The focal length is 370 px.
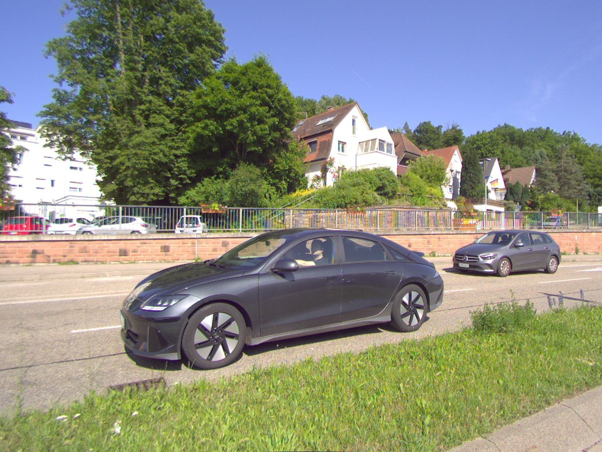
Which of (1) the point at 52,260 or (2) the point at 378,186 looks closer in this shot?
(1) the point at 52,260

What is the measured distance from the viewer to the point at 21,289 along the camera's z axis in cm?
837

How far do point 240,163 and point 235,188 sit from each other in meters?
3.27

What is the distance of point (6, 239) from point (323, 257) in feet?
39.9

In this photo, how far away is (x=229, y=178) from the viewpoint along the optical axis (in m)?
24.0

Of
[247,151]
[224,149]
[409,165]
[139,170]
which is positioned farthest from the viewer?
[409,165]

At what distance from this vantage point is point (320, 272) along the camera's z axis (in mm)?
4744

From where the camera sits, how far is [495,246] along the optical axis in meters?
12.5

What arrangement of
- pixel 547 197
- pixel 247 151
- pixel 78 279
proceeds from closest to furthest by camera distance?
pixel 78 279, pixel 247 151, pixel 547 197

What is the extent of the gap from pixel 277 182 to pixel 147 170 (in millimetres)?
9653

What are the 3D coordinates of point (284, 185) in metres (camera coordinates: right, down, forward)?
(-1.35, -3.21, 30.95)

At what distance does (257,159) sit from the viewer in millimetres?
32136

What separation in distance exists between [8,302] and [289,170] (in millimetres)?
24611

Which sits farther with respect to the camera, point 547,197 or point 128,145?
point 547,197

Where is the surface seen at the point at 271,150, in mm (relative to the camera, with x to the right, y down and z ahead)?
(-2252, -5607, 28917)

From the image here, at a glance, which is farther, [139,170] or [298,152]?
[298,152]

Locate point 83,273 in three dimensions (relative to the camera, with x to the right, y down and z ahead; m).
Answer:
(-6.23, 1.30, 10.80)

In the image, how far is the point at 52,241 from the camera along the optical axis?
12.8m

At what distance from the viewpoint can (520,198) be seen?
59773 mm

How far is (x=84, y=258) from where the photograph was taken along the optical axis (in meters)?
13.2

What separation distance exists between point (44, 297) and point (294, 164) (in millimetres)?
23594

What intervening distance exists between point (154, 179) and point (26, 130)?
108 feet

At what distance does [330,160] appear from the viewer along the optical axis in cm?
2793
